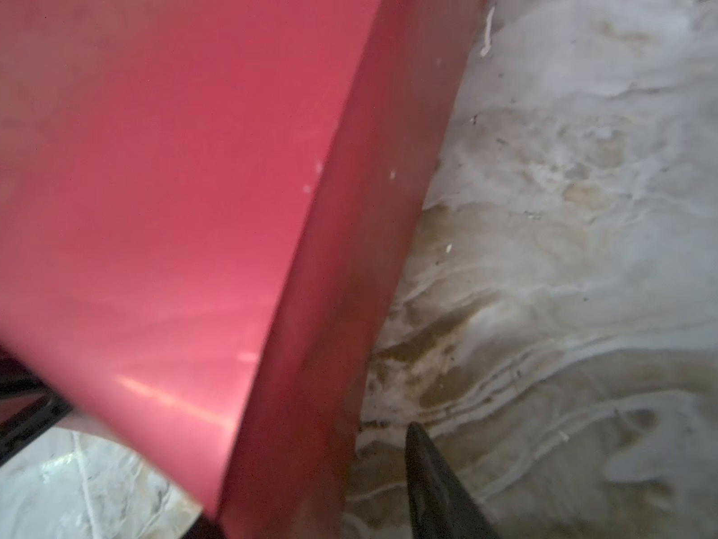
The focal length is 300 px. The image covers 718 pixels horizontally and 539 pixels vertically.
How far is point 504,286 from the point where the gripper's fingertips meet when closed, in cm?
7.1

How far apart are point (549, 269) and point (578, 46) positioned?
0.071 metres

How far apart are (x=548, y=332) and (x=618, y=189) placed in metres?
0.046

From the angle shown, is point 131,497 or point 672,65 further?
point 131,497

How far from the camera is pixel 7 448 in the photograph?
0.318 feet

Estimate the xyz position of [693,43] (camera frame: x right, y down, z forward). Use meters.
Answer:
(0.099, -0.063, 0.096)

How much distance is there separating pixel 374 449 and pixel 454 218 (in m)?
0.082

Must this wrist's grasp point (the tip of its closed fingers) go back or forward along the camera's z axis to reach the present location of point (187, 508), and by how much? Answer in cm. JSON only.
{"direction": "forward", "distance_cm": 3.2}

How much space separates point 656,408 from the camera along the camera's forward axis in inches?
3.48

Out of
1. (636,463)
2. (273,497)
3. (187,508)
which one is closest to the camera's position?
(273,497)

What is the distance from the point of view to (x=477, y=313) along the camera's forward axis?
0.104m

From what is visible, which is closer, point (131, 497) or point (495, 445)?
point (495, 445)

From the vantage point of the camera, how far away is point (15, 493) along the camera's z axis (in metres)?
0.161

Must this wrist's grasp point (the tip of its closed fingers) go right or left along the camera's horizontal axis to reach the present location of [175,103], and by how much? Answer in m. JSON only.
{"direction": "left", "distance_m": 0.028}

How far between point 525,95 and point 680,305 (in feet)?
0.247

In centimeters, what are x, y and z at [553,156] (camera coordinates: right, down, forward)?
(6.3, -3.5, 10.3)

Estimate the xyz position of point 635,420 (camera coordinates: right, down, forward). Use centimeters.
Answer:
(7.6, 3.9, 8.9)

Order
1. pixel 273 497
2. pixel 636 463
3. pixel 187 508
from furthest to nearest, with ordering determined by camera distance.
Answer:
pixel 187 508
pixel 636 463
pixel 273 497

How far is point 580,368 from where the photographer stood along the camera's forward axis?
94 millimetres

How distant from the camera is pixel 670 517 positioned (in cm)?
8.5

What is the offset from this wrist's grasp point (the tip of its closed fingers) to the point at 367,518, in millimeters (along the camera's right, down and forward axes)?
(10, 31, 11)

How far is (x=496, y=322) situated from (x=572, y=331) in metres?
0.021

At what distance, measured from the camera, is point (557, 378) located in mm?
96

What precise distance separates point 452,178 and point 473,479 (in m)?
0.094

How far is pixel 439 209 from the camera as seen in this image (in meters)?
0.112

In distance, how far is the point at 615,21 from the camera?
10.3 cm
